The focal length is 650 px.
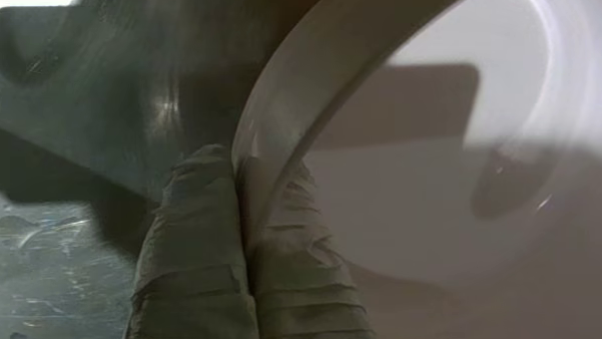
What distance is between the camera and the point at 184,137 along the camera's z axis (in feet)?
0.637

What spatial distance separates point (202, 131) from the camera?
19.5 cm

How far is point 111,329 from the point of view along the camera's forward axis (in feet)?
0.695

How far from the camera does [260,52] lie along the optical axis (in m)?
0.190

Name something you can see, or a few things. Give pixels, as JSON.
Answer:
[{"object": "pale pink bowl", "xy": [530, 247]}]
